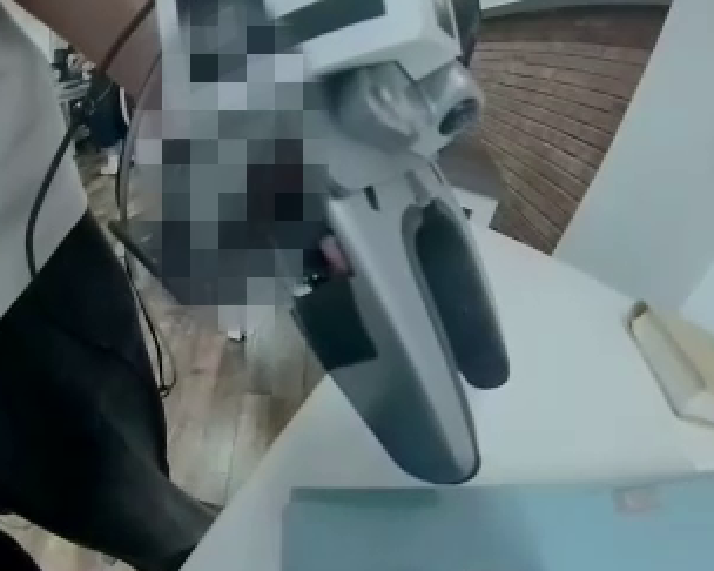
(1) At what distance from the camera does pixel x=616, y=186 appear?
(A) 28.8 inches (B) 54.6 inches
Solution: (A) 28.8 inches
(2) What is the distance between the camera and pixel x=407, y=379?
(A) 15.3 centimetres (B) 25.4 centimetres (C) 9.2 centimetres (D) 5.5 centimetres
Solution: (C) 9.2 centimetres
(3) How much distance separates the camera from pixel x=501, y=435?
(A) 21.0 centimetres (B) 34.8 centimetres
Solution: (A) 21.0 centimetres
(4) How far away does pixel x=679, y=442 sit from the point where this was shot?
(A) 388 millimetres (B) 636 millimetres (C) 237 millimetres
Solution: (C) 237 millimetres
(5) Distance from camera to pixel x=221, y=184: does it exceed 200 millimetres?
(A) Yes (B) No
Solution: (B) No
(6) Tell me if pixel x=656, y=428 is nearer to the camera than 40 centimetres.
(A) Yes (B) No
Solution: (A) Yes
